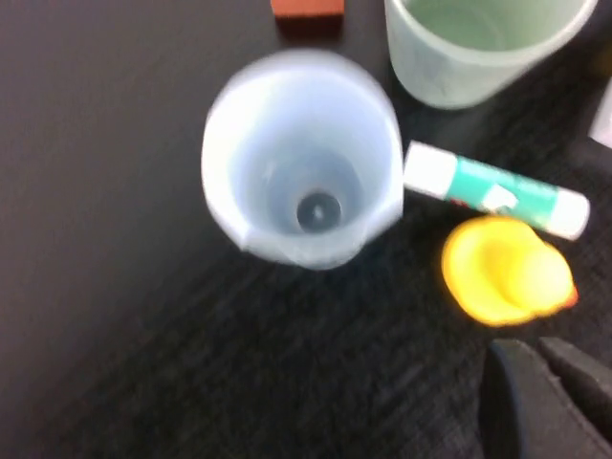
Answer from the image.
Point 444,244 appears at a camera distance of 29.3 centimetres.
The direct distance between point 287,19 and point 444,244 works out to 14.8 centimetres.
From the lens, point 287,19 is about 31.9 centimetres away.
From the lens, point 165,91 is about 31.8 centimetres away.
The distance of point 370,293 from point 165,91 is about 15.5 centimetres.
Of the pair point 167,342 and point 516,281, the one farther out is point 167,342.
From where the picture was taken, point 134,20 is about 32.6 centimetres away.
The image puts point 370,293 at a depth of 29.3 centimetres.
